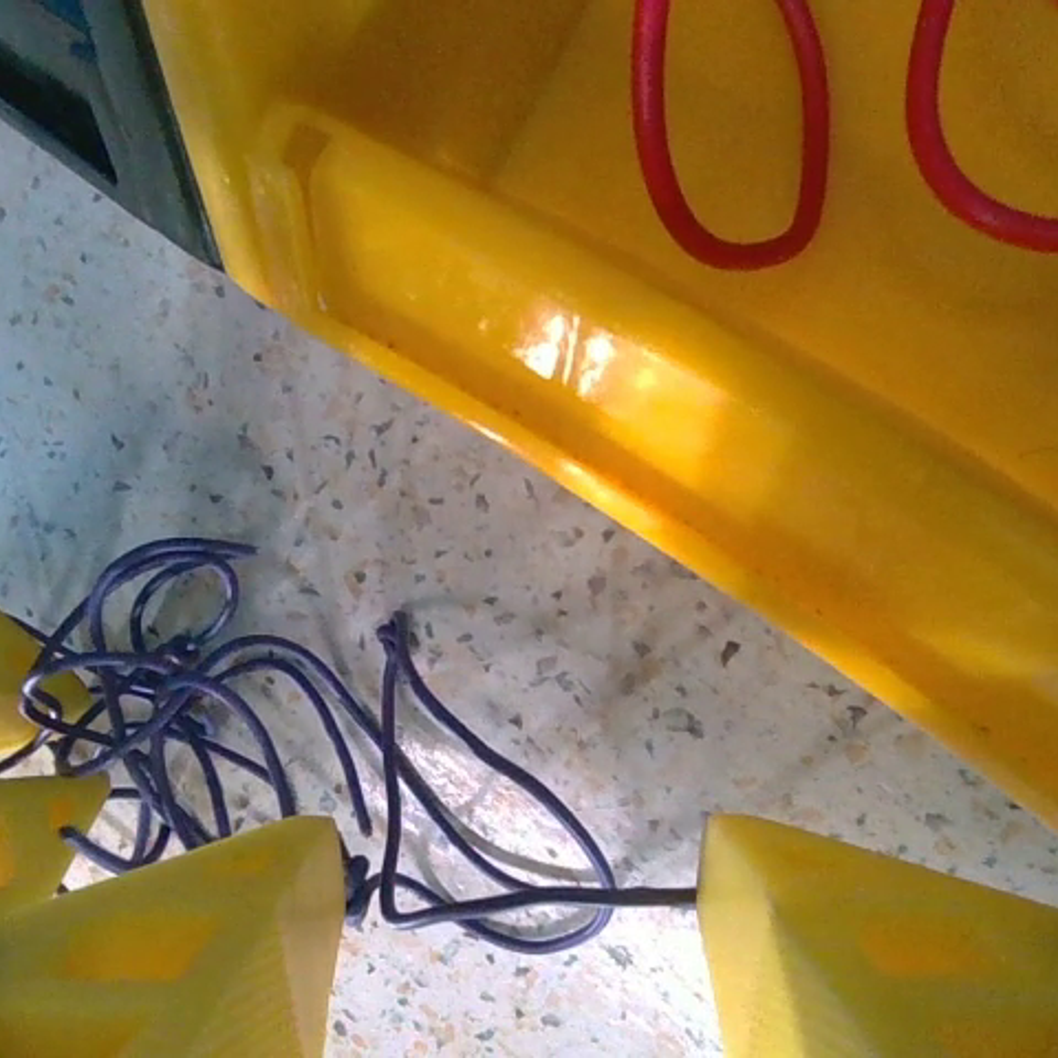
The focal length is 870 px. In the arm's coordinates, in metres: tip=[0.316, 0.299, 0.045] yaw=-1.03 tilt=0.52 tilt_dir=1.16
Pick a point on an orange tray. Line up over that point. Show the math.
Orange tray: at (682, 417)
Spot straight below the gripper: (590, 768)
Error right in the image ≈ 0.019 m
Error up in the image ≈ 0.046 m
Image right, in the arm's axes = (cos(yaw), sin(yaw)) = (cos(-1.03), sin(-1.03)) = (0.515, -0.857)
Image up, in the arm's axes = (-sin(yaw), cos(yaw)) = (0.857, 0.515)
Move = error right × image right + error up × image up = 0.019 × (0.515, -0.857) + 0.046 × (0.857, 0.515) = (0.049, 0.007) m
New position = tip + move = (0.316, 0.299) + (0.049, 0.007) = (0.365, 0.306) m
Length of the move = √(0.049² + 0.007²) = 0.049 m
Already lined up (within 0.02 m)? 0.049 ≥ 0.02, so no
